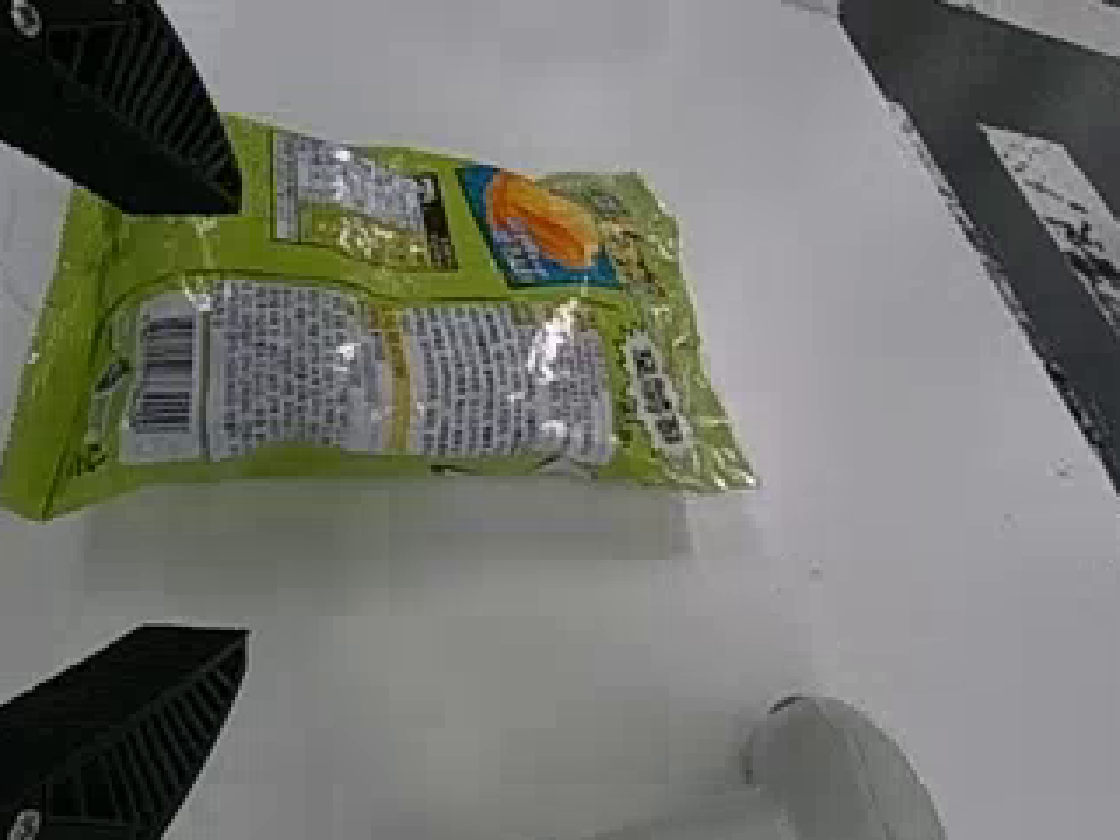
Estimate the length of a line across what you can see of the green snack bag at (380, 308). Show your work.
Real span ≈ 23.0 cm
Opposite edges: (40, 322), (683, 296)
Span in pixels = sqrt((683 - 40)^2 + (322 - 296)^2) = 644 px
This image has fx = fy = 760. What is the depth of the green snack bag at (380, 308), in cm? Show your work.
Distance = focal length * real span / span in pixels = 760 * 23.0 / 644 = 27.1 cm
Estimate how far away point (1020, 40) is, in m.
3.042
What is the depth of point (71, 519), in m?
0.229
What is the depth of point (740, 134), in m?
0.468
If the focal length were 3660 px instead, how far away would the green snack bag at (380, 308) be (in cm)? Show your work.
Distance = focal length * real span / span in pixels = 3660 * 23.0 / 644 = 130.7 cm
